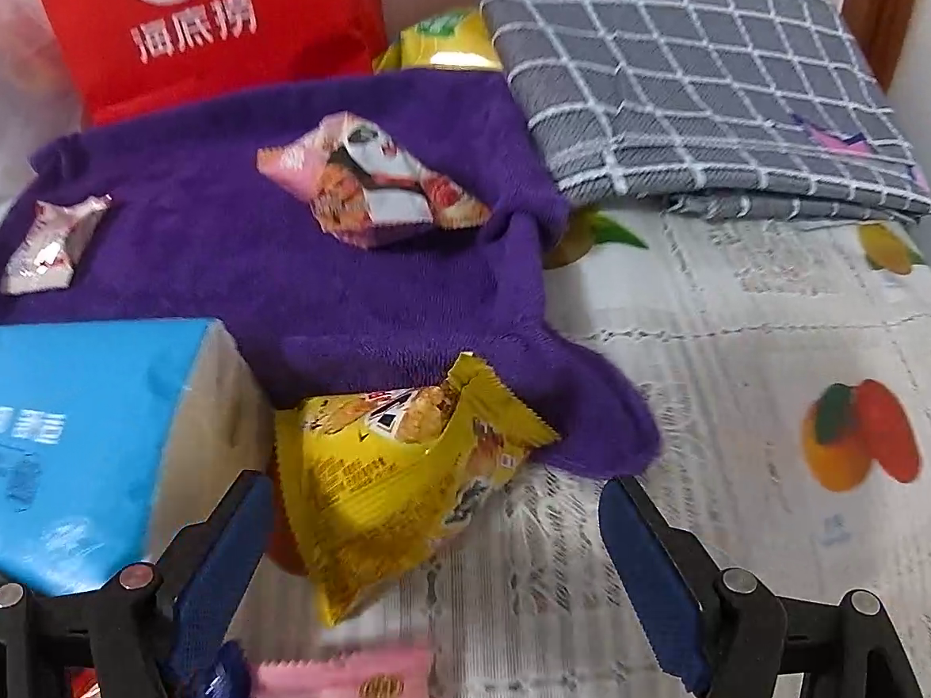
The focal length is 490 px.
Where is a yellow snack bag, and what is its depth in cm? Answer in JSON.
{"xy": [395, 484], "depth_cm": 12.0}
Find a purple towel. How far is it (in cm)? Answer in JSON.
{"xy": [237, 262], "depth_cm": 21.7}
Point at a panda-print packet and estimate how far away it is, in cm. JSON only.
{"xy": [375, 183], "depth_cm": 17.7}
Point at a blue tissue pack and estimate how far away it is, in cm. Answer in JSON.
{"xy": [55, 444], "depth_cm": 10.0}
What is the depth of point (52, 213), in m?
0.243
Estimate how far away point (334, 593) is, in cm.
12.4
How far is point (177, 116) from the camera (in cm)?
27.6
